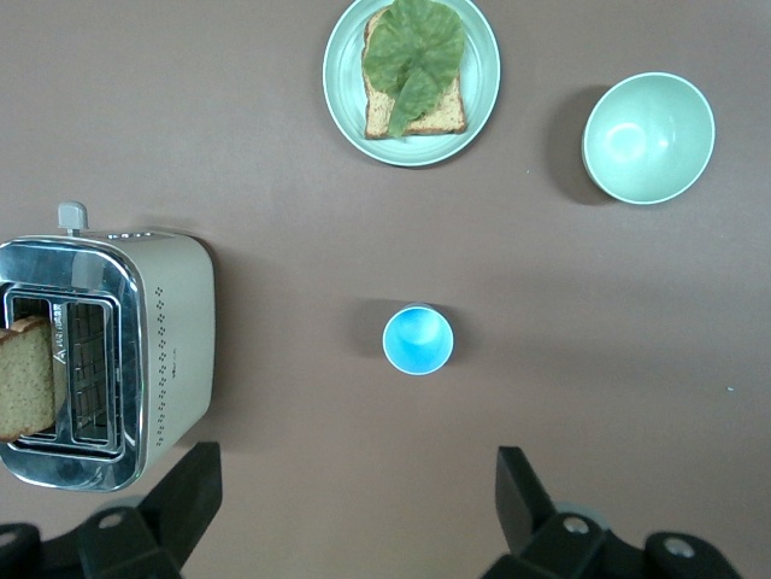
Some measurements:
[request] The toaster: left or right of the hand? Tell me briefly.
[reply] Hmm, left.
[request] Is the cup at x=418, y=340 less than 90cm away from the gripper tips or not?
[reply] Yes
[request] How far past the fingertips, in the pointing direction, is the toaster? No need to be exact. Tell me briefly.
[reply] Looks like 26cm.
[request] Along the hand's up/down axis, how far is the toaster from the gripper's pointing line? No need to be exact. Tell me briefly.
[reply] Just 4cm up.
